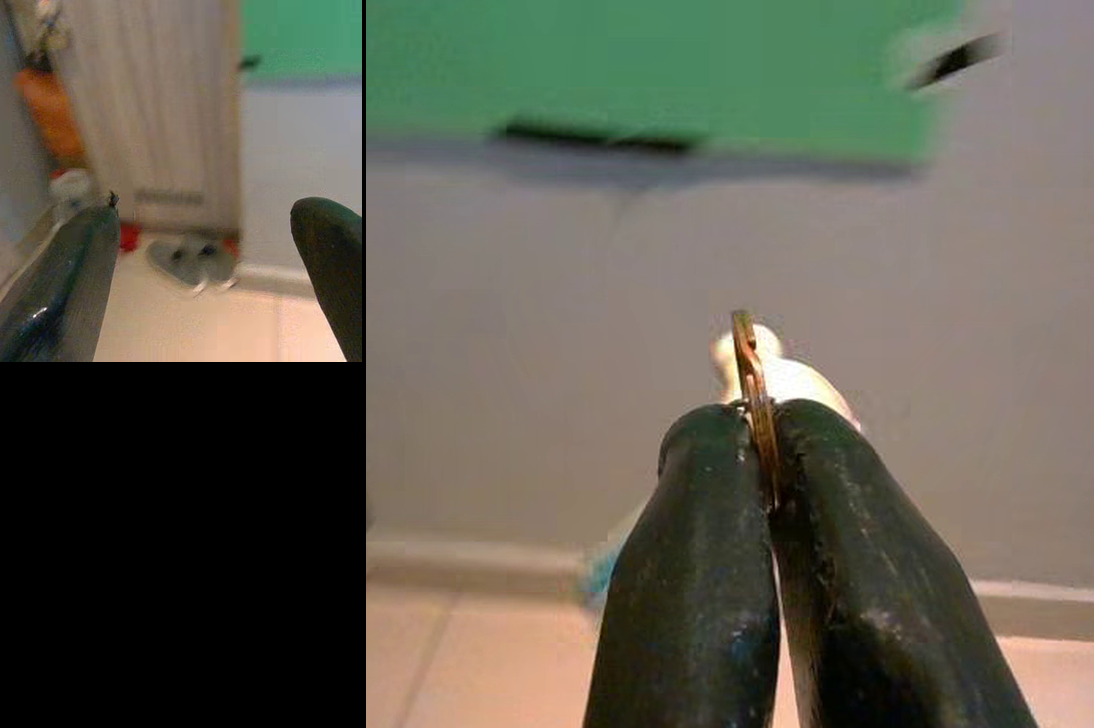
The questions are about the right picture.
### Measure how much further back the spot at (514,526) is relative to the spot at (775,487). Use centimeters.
73.1 centimetres farther.

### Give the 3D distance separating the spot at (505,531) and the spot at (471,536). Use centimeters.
5.0 centimetres or so.

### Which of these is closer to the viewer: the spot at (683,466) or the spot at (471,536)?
The spot at (683,466), it seems.

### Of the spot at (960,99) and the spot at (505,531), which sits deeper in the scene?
The farther one is the spot at (505,531).

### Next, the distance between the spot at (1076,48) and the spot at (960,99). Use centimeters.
Approximately 8.4 centimetres.

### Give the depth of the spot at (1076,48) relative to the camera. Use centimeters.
Roughly 46.8 centimetres.

